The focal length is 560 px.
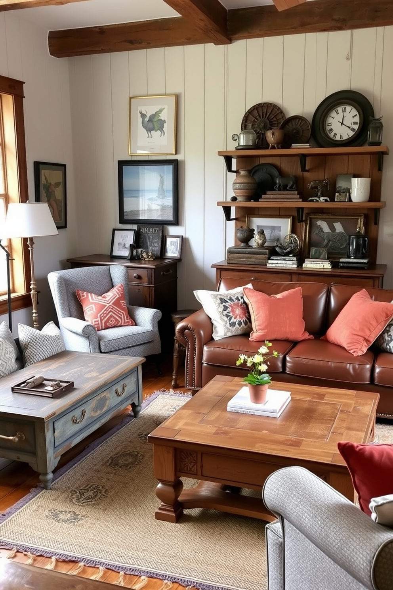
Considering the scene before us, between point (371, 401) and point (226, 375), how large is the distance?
1.13 m

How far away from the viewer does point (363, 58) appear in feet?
14.5

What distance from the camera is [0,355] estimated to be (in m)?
3.30

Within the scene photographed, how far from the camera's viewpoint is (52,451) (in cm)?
283

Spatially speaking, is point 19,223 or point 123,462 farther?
point 19,223

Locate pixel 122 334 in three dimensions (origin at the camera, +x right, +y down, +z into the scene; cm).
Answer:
(-57, 30, 427)

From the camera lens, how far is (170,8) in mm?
4406

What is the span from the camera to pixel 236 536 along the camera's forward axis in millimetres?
2467

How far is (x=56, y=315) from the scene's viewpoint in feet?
17.4

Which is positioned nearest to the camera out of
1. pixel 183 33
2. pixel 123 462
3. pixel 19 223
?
pixel 123 462

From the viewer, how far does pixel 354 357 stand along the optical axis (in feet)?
11.7

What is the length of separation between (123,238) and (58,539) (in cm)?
333

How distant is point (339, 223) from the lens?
4.67m

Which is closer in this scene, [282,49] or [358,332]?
[358,332]

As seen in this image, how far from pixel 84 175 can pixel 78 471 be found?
3269 millimetres

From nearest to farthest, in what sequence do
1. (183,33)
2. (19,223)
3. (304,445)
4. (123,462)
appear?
(304,445) < (123,462) < (19,223) < (183,33)

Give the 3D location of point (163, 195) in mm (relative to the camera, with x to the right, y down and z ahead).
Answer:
(-313, -932, 5195)

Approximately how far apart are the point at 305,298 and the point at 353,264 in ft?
1.89

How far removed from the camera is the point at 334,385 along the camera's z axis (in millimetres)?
3566

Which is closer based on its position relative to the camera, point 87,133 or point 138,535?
point 138,535

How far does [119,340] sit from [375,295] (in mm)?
1900

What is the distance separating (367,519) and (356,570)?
0.43 feet

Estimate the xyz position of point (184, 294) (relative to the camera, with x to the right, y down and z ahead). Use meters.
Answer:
(-0.11, -0.01, 5.33)
